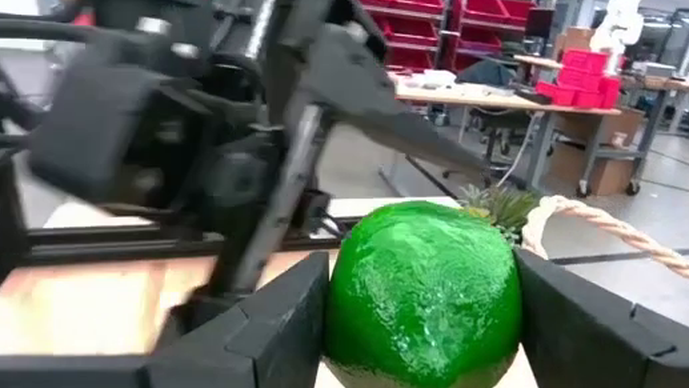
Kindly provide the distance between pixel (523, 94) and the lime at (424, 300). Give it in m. 3.0 metres
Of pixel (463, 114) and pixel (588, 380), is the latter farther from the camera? no
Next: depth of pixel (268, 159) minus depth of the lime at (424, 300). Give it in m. 0.1 metres
